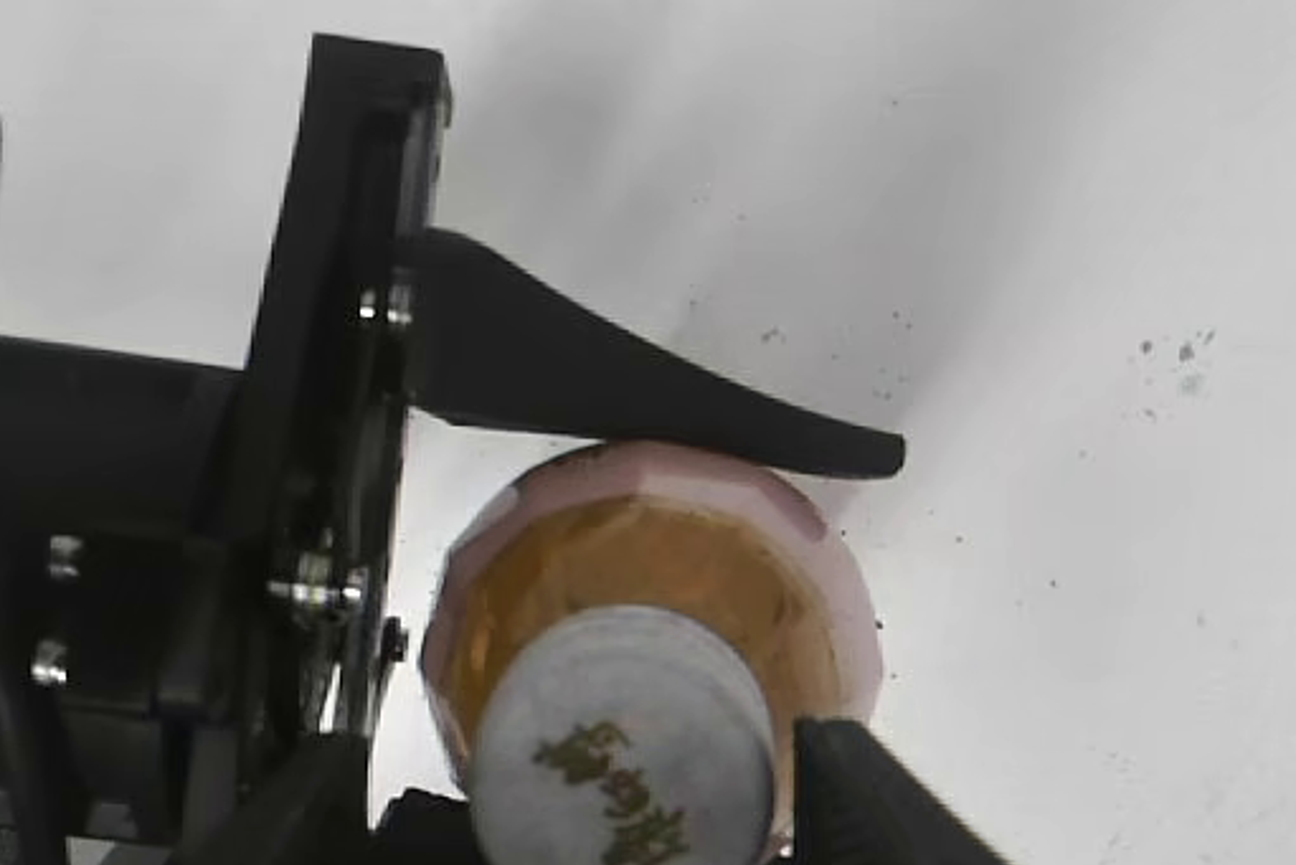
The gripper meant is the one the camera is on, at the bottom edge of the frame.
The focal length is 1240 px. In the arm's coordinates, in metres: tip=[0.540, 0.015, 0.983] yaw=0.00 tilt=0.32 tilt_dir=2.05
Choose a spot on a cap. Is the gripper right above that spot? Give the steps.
Cap: pixel (627, 790)
Spot straight below the gripper: (582, 824)
Error right in the picture ≈ 0.005 m
Error up in the picture ≈ 0.007 m
Picture right, in the arm's axes = (cos(yaw), sin(yaw)) = (cos(0.00), sin(0.00)) = (1.000, 0.000)
Picture up, in the arm's axes = (-sin(yaw), cos(yaw)) = (0.000, 1.000)
Move = error right × picture right + error up × picture up = 0.005 × (1.000, 0.000) + 0.007 × (0.000, 1.000) = (0.005, 0.007) m
New position = tip + move = (0.540, 0.015) + (0.005, 0.007) = (0.545, 0.022) m
Distance to move = √(0.005² + 0.007²) = 0.009 m
Lined up (within 0.02 m)? 0.009 < 0.02, so yes
